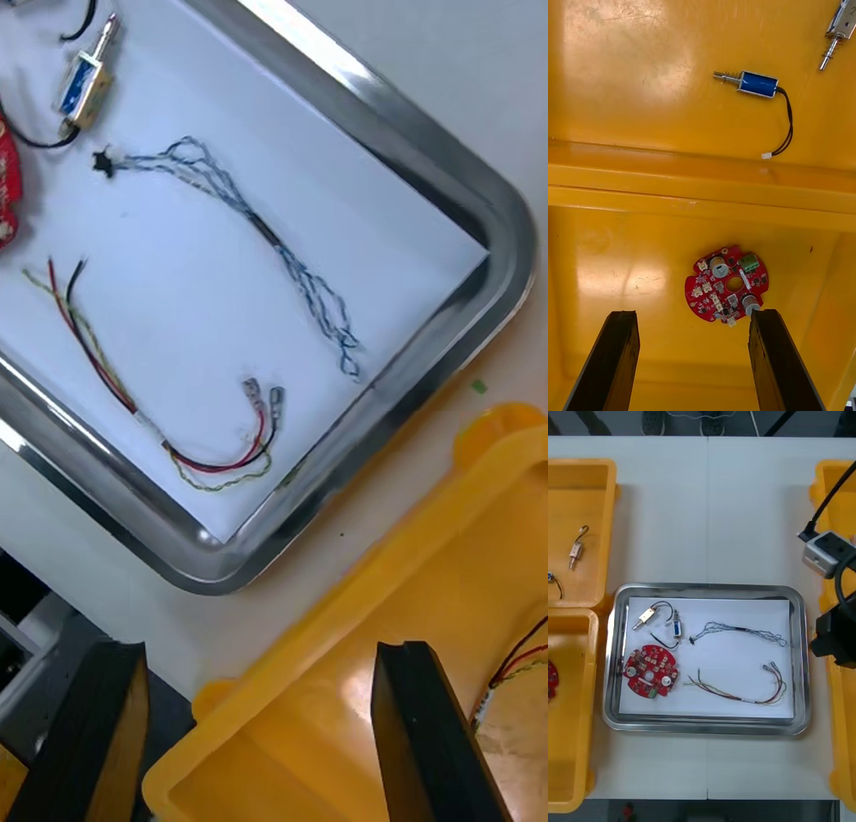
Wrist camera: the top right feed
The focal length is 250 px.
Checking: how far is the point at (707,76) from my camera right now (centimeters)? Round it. 21 centimeters.
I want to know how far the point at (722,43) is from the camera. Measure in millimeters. 201 millimeters.
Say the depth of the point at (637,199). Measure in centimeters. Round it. 18 centimeters.
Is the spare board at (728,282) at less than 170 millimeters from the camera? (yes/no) No.
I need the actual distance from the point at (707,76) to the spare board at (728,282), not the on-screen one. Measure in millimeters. 204 millimeters.
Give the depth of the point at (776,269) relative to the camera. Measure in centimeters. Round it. 27 centimeters.
